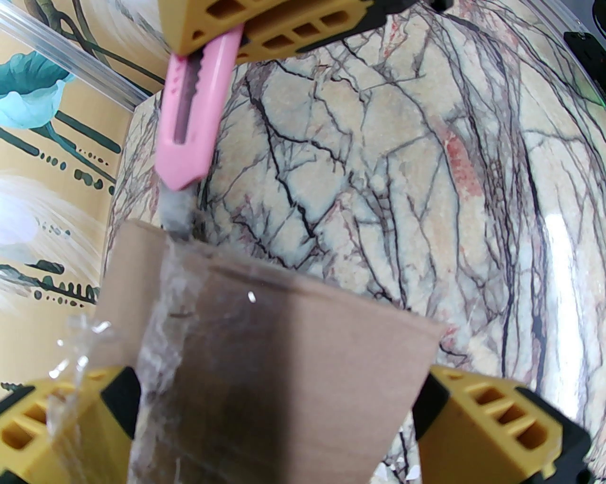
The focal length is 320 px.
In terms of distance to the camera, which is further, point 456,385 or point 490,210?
point 490,210

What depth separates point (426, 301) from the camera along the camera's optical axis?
0.214 m

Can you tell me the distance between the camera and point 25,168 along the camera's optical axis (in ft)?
1.193

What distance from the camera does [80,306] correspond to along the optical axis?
421mm

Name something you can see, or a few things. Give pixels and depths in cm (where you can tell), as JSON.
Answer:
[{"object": "box", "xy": [307, 341]}, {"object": "knife", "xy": [189, 118], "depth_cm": 10.2}]

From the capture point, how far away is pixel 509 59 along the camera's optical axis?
0.216m

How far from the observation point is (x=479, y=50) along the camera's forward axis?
0.237 metres

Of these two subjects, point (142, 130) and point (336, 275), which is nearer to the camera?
point (336, 275)

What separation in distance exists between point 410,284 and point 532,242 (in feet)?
0.365

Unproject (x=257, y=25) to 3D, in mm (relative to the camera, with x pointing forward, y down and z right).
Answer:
(90, -70, -6)

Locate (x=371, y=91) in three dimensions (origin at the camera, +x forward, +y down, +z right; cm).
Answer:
(29.2, -14.5, 10.0)

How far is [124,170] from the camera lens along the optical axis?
490 mm

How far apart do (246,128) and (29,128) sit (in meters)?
0.374

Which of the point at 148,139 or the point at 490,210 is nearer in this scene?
the point at 490,210

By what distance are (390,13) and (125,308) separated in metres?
0.146

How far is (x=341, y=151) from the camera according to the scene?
289mm

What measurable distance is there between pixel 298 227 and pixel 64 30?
561 millimetres

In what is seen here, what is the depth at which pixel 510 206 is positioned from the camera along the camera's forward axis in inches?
7.73
